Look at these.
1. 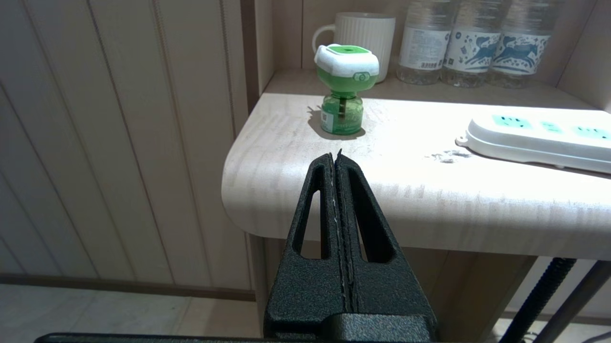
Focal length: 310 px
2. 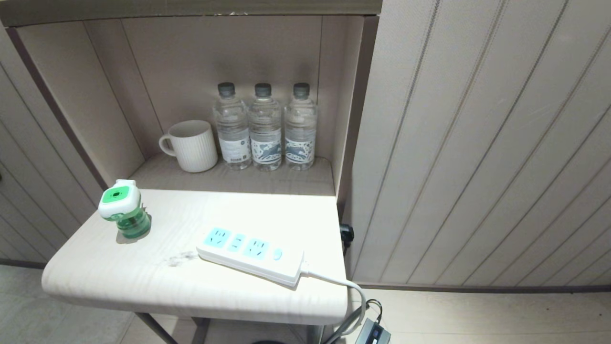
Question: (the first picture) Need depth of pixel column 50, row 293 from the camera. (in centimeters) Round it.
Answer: The estimated depth of pixel column 50, row 293 from the camera is 102 centimetres.

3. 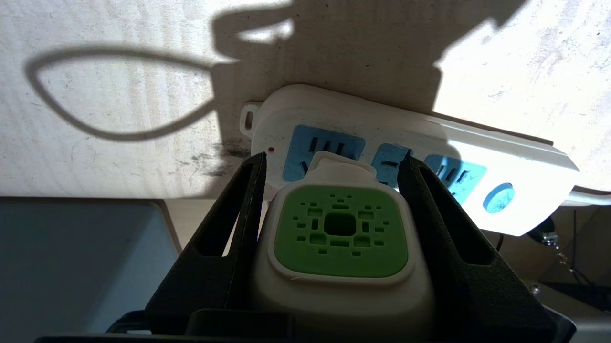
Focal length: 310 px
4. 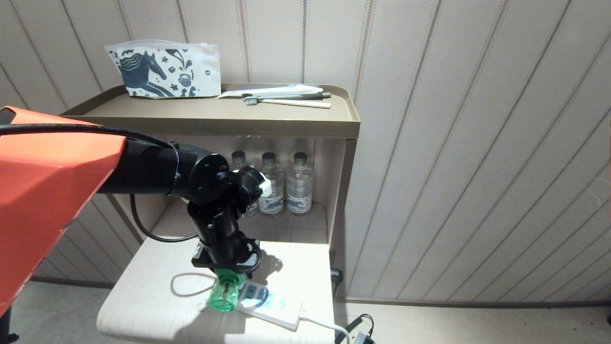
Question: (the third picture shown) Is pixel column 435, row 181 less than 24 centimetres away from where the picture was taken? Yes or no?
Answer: yes

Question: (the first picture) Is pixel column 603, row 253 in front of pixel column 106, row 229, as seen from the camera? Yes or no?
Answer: yes

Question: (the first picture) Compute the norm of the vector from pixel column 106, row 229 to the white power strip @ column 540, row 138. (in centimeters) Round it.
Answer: The distance from pixel column 106, row 229 to the white power strip @ column 540, row 138 is 104 centimetres.

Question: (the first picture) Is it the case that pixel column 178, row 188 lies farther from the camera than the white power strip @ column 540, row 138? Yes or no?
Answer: yes

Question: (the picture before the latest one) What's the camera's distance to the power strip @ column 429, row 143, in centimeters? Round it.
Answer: Relative to the camera, the power strip @ column 429, row 143 sits at a depth of 15 centimetres.

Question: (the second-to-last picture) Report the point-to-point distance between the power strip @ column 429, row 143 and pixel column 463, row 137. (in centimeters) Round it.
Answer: From the power strip @ column 429, row 143 to pixel column 463, row 137 it is 2 centimetres.

